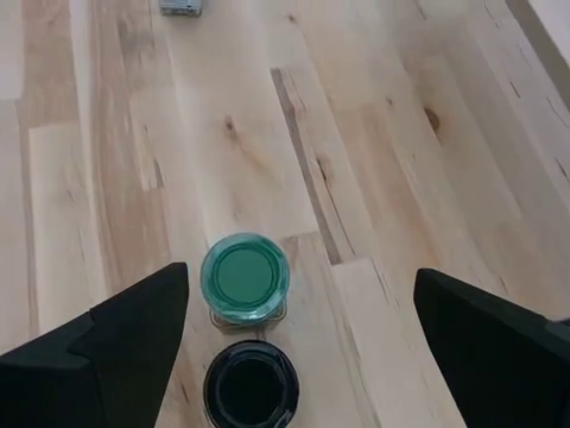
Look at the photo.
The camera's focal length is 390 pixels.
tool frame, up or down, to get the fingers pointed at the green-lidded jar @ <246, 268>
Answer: You'd move down.
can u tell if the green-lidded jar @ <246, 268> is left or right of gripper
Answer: I'm going with left.
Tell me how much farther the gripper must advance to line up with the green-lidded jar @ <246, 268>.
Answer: Roughly 76 mm.
